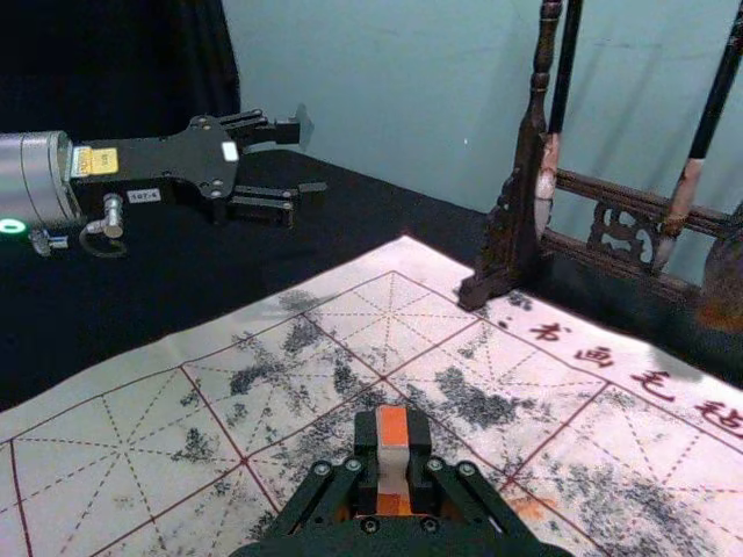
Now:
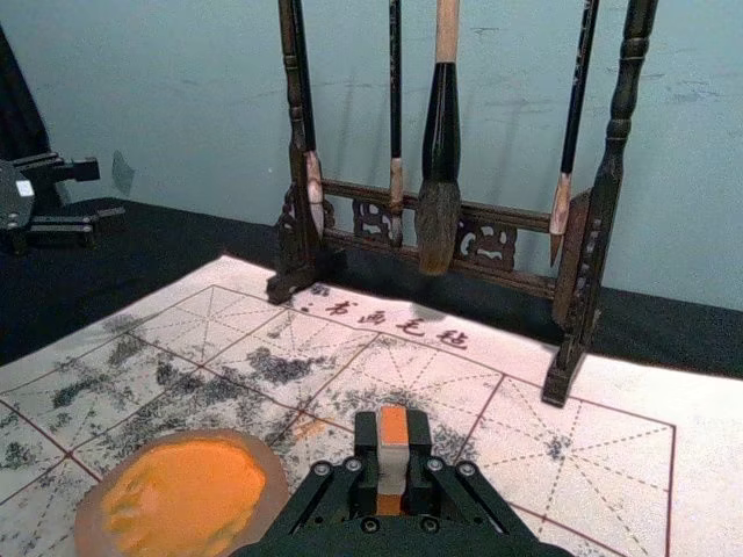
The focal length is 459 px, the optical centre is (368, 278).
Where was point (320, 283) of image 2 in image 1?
[520, 292]
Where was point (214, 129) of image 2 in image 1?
[408, 88]
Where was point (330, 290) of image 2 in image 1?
[532, 303]
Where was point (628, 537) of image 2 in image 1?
out of view
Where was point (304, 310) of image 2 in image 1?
[503, 326]
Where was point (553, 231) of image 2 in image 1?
out of view
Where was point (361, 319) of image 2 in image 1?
[578, 354]
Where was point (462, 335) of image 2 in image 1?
[735, 415]
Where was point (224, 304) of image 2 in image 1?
[406, 299]
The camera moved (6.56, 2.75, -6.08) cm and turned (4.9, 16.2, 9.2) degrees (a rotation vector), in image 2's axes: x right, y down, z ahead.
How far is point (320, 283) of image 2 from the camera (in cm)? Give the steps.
Match in image 1: (520, 292)
Lens distortion: small
Without the rotation = (520, 292) rotated by (-4.9, -16.2, -9.2) degrees = (389, 317)
Shift in x = 389 - 320 = 69 px
Pixels from centre = 389 - 368 = 21 px
Depth = (focal length * move right - pixels from centre * move ahead) / shift = (459 * 6.56 - 21 * (-6.08)) / 69 = (3011.04 - (-127.68)) / 69 = 3138.72 / 69 = 45.5 cm
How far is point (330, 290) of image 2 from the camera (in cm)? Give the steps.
Match in image 1: (532, 303)
Lens distortion: small
Without the rotation = (532, 303) rotated by (-4.9, -16.2, -9.2) degrees = (402, 325)
Shift in x = 402 - 330 = 72 px
Pixels from centre = 402 - 368 = 34 px
Depth = (focal length * move right - pixels from centre * move ahead) / shift = (459 * 6.56 - 34 * (-6.08)) / 72 = (3011.04 - (-206.72)) / 72 = 3217.76 / 72 = 44.7 cm
